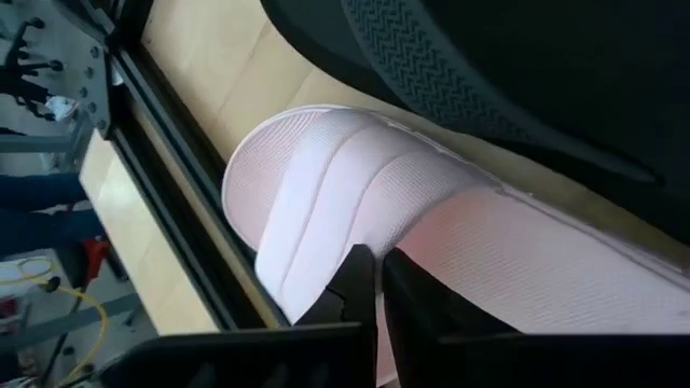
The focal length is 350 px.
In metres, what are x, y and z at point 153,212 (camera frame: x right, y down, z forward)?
(-0.133, 0.010, 0.237)

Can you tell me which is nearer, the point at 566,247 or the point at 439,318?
the point at 439,318

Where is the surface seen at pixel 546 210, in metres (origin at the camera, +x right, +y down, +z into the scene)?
(0.066, 0.004, 0.116)

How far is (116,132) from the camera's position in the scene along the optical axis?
25.0 centimetres

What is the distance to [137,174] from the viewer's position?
246 mm

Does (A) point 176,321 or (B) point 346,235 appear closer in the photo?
(B) point 346,235

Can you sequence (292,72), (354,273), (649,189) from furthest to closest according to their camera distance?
(292,72) → (649,189) → (354,273)

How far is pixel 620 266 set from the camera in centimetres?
10.7

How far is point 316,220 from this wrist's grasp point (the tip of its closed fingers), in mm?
25

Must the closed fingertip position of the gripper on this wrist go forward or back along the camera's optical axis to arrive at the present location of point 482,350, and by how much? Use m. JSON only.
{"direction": "back", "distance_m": 0.067}

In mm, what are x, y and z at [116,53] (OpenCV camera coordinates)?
(-163, -102, 245)

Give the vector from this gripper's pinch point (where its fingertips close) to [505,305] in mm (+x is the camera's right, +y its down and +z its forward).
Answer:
(46, 19, 13)

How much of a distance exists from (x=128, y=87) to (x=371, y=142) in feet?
0.702

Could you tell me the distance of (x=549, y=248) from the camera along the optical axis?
11.6 centimetres

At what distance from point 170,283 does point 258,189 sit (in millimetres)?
141

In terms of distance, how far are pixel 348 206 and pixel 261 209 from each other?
0.080m

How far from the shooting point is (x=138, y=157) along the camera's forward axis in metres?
0.244

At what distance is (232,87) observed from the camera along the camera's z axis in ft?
0.726

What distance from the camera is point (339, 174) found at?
0.360 ft

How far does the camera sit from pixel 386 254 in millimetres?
98

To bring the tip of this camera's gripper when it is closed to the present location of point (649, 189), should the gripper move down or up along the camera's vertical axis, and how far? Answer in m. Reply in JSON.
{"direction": "up", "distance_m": 0.022}

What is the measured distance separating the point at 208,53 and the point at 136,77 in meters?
0.055

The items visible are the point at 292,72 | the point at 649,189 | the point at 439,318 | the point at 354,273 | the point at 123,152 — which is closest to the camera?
the point at 439,318

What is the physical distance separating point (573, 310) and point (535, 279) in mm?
15

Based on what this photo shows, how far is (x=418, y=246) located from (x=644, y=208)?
0.232ft

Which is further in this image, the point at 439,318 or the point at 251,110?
the point at 251,110

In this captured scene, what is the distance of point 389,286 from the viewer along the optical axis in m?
0.086
